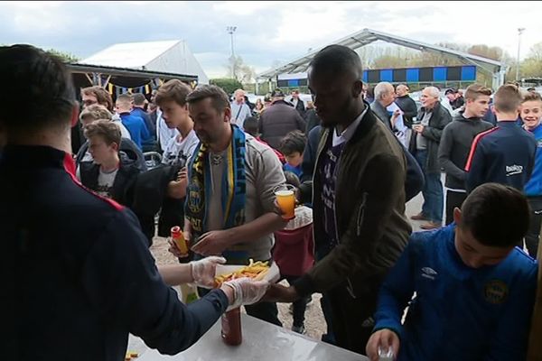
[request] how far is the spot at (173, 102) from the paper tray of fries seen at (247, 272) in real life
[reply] That's roughly 1.45 m.
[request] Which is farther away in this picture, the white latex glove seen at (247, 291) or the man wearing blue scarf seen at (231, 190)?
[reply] The man wearing blue scarf, by depth.
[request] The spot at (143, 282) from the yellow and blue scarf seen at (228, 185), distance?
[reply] ~1.22 m
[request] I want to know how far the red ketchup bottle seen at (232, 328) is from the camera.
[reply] 2.14 m, roughly.
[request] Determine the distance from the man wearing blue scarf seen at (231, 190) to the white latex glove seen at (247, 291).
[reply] That's roughly 0.81 m.
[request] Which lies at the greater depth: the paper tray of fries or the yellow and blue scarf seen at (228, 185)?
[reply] The yellow and blue scarf is farther.
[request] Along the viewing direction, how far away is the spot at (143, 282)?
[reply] About 1.50 m.
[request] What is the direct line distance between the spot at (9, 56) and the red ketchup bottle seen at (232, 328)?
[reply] 1.16 m
